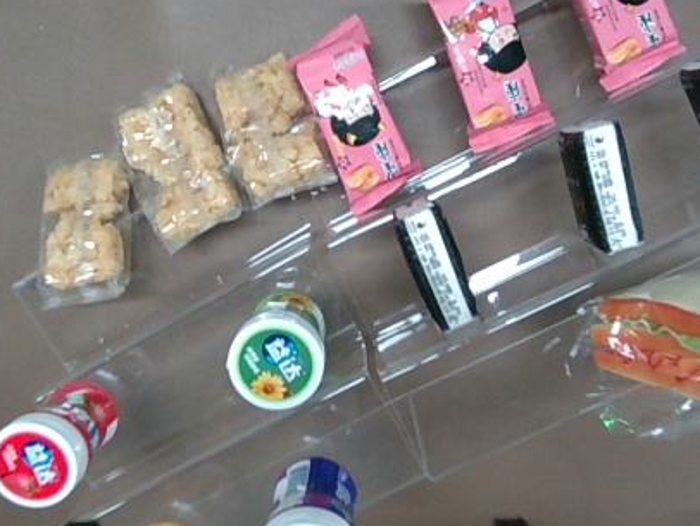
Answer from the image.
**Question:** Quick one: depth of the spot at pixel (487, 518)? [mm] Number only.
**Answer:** 566

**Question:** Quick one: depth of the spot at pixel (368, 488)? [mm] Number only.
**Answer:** 564

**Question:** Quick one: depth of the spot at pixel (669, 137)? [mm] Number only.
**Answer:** 511

